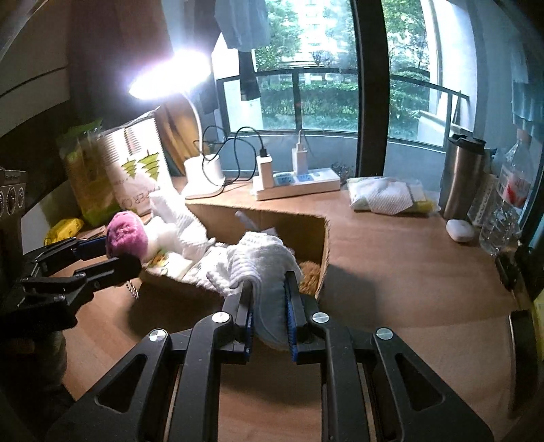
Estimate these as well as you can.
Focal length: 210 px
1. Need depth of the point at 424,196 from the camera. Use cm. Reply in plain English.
The camera is 32.5 cm from the point at 424,196.
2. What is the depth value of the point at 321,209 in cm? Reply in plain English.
39.1 cm.
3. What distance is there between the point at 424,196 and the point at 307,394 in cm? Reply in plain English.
Around 38.7 cm, point to point.
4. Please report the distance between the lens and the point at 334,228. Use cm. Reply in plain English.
Somewhere near 34.0 cm.
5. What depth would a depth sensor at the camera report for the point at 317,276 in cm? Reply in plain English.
Around 22.7 cm.
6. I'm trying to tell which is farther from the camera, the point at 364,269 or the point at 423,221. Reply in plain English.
The point at 423,221 is deeper.
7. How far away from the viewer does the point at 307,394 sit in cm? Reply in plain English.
Around 14.4 cm.
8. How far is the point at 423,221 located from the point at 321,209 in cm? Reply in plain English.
~20.9 cm
